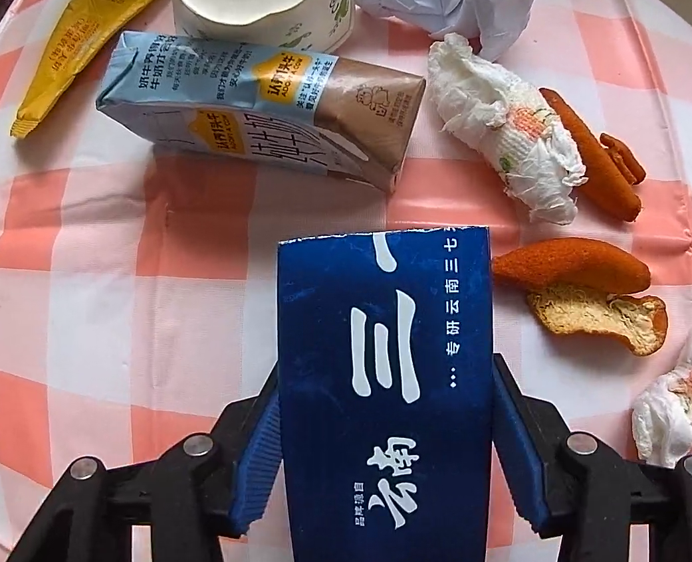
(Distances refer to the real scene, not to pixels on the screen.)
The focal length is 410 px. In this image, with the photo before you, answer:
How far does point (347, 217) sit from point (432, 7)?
110 mm

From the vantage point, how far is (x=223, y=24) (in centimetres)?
10.2

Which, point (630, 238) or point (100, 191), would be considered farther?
point (100, 191)

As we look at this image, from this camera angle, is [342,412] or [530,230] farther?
[530,230]

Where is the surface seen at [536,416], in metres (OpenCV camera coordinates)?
(0.044, 0.032, 0.085)

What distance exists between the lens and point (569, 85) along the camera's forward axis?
16.8cm

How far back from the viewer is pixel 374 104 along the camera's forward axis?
113 mm

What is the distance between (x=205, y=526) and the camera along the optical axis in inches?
2.35

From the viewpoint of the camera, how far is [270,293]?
0.161 m

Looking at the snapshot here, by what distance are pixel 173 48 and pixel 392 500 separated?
15.5cm

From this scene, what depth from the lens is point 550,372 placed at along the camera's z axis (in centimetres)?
14.9

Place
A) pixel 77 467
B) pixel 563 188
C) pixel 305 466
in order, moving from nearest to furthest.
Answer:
1. pixel 77 467
2. pixel 305 466
3. pixel 563 188

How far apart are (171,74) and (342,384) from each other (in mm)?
113

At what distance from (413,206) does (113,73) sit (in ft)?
0.429

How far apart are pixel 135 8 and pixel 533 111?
0.222 metres

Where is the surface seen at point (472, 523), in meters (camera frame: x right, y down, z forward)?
(0.033, 0.067, 0.095)

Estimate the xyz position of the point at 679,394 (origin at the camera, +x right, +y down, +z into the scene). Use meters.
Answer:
(0.132, 0.048, 0.120)

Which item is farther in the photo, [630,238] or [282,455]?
[630,238]

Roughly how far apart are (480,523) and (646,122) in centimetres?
20.6

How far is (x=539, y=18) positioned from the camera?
175mm

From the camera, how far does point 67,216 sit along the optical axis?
173 mm

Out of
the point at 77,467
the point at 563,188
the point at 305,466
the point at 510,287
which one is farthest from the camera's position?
the point at 510,287

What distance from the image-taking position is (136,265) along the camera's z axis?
0.166m
